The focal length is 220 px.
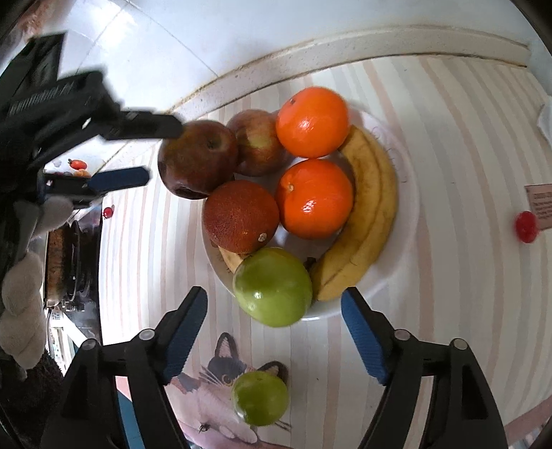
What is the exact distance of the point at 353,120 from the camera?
180 millimetres

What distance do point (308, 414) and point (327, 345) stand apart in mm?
88

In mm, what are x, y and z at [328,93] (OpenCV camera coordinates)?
(39, -98, 140)

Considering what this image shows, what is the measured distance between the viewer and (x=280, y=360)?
0.633 ft

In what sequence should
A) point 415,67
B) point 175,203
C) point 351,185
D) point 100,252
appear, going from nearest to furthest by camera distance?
point 351,185 < point 415,67 < point 175,203 < point 100,252

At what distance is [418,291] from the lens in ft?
0.51

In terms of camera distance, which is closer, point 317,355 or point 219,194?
point 219,194

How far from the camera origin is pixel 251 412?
14.2cm

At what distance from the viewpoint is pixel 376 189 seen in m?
0.15

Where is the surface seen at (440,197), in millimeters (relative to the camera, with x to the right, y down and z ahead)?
(150, -26, 160)

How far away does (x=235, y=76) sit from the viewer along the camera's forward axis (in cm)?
25.7

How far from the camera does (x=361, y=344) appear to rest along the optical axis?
80mm

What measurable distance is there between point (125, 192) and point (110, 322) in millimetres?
297

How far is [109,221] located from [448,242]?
61.8 centimetres

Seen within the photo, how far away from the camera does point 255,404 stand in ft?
0.48

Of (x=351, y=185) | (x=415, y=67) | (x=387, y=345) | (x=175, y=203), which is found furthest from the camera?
(x=175, y=203)

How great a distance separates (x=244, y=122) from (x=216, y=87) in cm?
16.1

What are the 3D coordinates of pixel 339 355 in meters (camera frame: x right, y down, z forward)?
(0.059, 0.119, 0.171)

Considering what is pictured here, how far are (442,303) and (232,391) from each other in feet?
0.69

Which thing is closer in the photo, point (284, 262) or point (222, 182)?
point (284, 262)

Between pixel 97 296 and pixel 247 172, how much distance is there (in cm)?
52.5

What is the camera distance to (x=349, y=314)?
0.10 m

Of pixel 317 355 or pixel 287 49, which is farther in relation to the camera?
pixel 287 49
